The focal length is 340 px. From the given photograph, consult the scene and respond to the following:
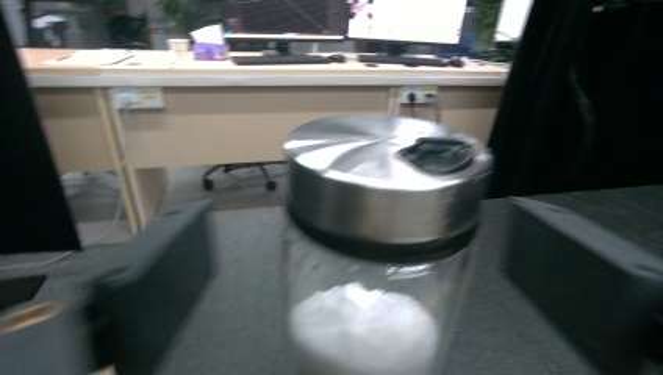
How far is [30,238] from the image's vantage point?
3.758ft

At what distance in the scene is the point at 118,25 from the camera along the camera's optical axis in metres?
2.408

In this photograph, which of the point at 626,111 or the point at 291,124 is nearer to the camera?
the point at 626,111

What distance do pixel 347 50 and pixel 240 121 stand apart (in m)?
0.689

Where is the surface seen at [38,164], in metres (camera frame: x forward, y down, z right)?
(1.063, -0.074, -0.925)

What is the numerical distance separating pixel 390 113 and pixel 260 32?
70.7 centimetres

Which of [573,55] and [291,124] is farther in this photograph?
[291,124]

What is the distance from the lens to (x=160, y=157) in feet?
4.631

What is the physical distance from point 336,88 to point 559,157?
0.903 meters

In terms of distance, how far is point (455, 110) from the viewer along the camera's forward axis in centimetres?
157.8

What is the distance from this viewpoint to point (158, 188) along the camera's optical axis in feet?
5.722

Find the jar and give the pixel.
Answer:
(383, 235)

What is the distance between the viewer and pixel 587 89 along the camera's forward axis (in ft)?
3.770

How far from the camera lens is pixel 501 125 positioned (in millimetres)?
1321

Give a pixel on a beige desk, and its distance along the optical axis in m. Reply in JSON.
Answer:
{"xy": [235, 117], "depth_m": 1.392}

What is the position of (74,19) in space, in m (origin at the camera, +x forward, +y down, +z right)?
(2.184, -1.096, -1.668)

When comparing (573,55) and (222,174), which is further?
(222,174)

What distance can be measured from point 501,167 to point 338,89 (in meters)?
0.748

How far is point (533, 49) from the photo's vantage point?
1.188 m
